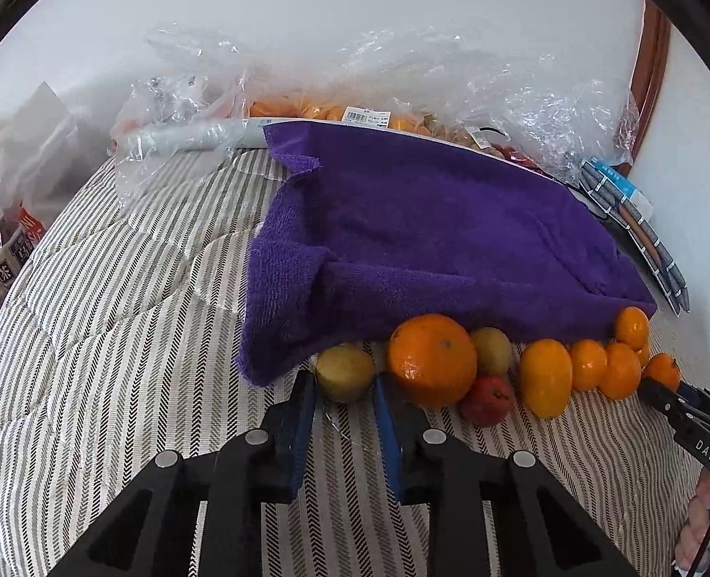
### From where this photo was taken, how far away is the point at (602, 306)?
~0.157 meters.

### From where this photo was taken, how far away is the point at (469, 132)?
~0.338 meters.

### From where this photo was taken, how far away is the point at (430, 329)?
~0.119 meters.

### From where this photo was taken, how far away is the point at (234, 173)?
~0.241 meters.

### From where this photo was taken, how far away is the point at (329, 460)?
~0.104 meters.

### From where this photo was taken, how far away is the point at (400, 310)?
~0.134 meters.

